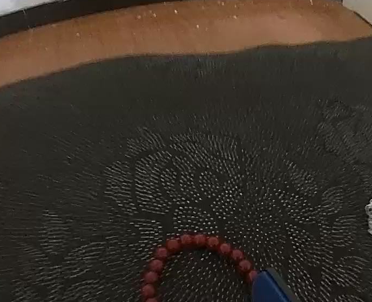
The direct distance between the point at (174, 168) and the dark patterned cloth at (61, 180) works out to 8 cm.
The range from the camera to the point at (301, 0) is 150 cm.
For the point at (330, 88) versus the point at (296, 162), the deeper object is the point at (330, 88).
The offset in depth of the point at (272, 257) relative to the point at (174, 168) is -4 cm.
